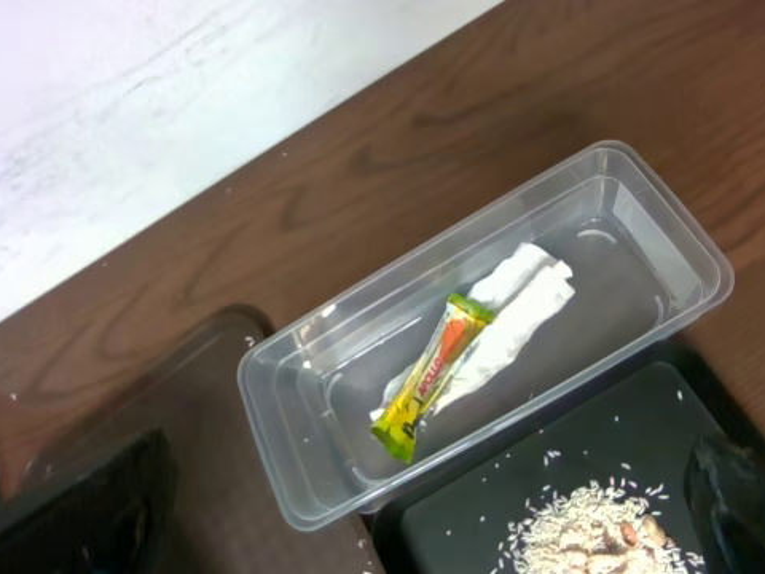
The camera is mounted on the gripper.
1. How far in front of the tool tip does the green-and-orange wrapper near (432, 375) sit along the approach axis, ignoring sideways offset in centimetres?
roughly 26.8 cm
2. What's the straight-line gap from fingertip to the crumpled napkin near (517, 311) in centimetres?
roughly 32.5 cm
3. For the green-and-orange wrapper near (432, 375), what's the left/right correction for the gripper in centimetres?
right by 0.5 cm
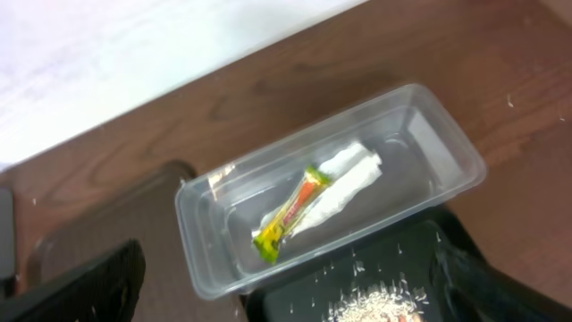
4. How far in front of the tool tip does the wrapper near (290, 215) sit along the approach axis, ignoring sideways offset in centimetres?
roughly 24.0 cm
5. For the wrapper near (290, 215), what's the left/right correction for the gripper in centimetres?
right by 0.8 cm
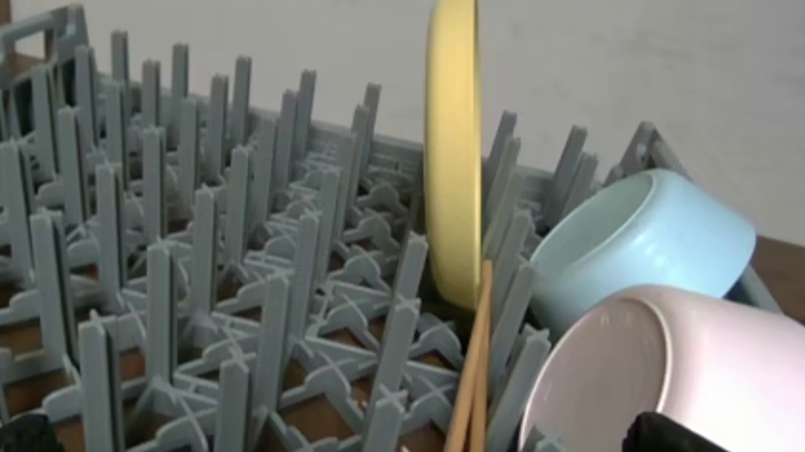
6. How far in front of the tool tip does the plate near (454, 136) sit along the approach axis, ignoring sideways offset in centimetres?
roughly 19.7 cm
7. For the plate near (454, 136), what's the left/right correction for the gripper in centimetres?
right by 5.4 cm
